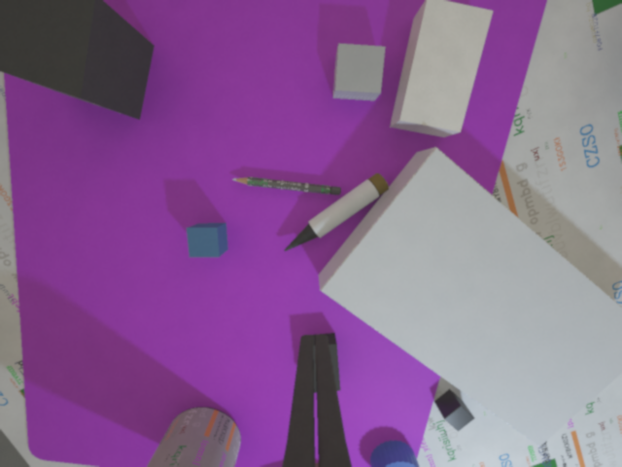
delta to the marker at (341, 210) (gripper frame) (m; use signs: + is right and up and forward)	(0.024, 0.046, 0.105)
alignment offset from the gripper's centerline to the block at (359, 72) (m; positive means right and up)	(0.034, 0.148)
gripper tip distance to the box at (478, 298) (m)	0.160
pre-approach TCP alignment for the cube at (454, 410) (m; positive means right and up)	(0.135, -0.143)
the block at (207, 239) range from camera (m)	0.209
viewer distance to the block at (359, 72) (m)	0.192
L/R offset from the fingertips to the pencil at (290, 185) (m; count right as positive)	-0.019
